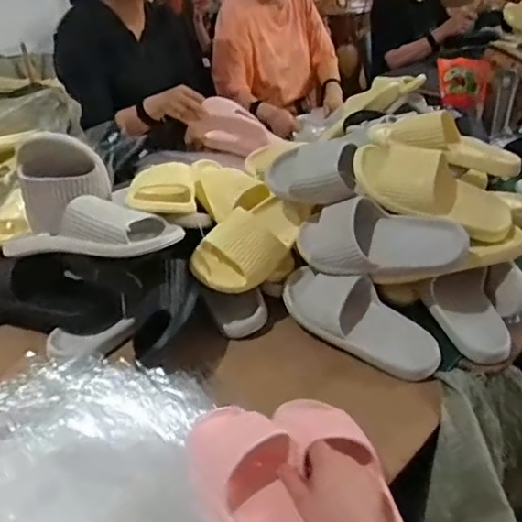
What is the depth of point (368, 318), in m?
0.760
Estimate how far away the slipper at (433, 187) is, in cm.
83.2
